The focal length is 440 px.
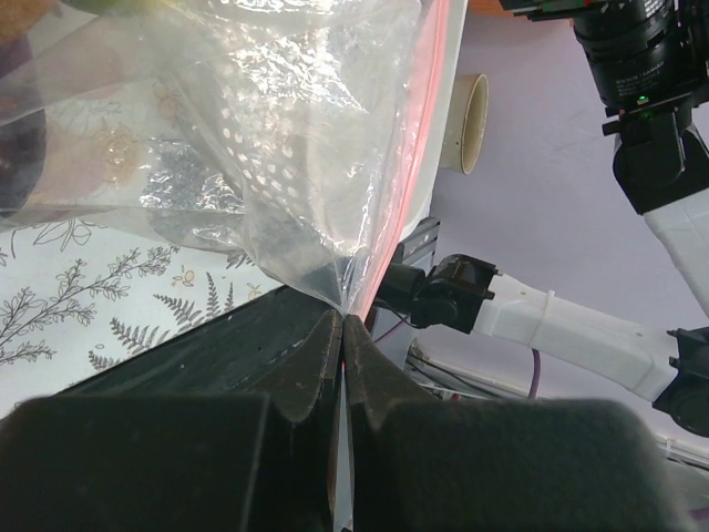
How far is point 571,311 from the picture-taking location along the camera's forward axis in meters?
0.460

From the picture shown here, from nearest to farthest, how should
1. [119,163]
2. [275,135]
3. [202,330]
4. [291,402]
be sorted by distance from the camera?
[291,402] < [275,135] < [119,163] < [202,330]

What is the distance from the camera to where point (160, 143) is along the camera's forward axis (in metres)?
0.222

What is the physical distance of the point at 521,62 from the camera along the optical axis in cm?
67.3

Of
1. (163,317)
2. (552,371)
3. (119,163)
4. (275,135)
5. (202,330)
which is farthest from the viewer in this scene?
(552,371)

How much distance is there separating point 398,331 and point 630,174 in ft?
1.482

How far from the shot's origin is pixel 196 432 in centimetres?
3.2

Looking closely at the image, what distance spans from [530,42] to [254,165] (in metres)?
0.652

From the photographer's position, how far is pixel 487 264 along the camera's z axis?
511 millimetres

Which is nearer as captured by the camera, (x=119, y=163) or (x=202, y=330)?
(x=119, y=163)

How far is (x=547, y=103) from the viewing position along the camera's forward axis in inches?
26.44

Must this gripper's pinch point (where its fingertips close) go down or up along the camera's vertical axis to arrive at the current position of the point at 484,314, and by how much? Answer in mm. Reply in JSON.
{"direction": "down", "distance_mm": 30}

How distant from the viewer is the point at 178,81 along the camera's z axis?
0.645 ft

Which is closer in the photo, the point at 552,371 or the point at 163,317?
the point at 163,317

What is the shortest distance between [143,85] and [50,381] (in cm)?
15.0

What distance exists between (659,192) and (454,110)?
31.8 centimetres

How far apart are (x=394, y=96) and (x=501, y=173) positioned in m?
0.605

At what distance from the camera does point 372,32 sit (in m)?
0.184

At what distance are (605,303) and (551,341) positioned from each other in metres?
0.334

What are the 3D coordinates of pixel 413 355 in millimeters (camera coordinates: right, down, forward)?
(135, 168, 861)

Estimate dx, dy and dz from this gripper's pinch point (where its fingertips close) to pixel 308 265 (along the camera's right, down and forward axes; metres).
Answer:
(-0.013, -0.020, 0.016)

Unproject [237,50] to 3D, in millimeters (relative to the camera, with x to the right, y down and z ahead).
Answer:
(-46, -93, 183)

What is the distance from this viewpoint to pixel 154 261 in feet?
0.817

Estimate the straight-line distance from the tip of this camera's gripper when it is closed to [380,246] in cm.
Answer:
3.4

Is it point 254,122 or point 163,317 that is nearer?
point 254,122

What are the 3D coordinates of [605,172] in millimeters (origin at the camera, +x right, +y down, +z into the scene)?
(400, -150, 662)

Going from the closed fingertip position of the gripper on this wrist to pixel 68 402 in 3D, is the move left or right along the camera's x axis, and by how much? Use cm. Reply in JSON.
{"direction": "left", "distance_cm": 2.0}
